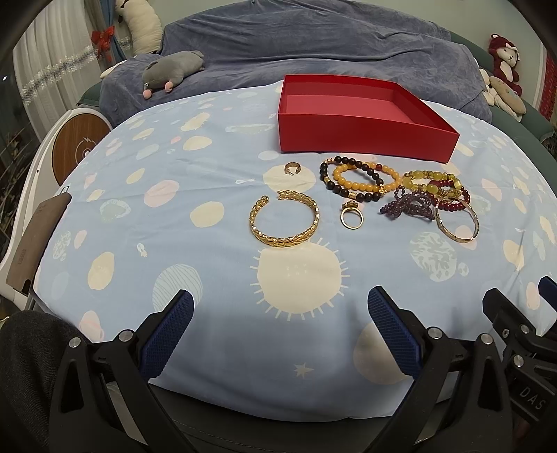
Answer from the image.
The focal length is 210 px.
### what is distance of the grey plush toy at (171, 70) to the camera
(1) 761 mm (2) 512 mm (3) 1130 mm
1

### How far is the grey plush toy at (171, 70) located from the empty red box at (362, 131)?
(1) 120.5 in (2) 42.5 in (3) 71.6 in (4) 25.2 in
2

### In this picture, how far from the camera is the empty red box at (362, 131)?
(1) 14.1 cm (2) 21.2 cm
2

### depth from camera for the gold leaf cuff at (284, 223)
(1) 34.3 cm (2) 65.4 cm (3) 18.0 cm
3

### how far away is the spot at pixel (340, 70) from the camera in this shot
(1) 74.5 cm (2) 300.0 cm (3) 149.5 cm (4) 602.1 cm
1

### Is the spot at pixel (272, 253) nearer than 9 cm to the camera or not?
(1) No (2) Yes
1

